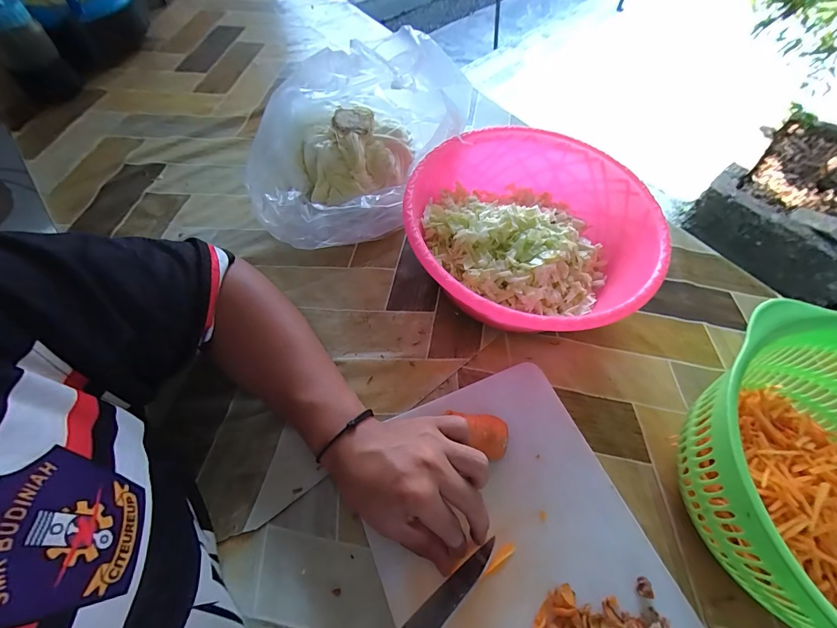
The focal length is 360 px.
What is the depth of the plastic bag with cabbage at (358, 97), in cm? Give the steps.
Edge pixels: (421, 32), (282, 242)
Actual span: about 27.1 cm
Span in pixels = sqrt((421 - 282)^2 + (242 - 32)^2) = 252 px
Distance from the camera = focal length * actual span / span in pixels = 360 * 27.1 / 252 = 38.7 cm
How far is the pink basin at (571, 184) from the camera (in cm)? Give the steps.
Edge pixels: (403, 226), (668, 226)
Actual span: about 27.6 cm
Span in pixels = 668 - 403 = 265 px
Distance from the camera = focal length * actual span / span in pixels = 360 * 27.6 / 265 = 37.5 cm
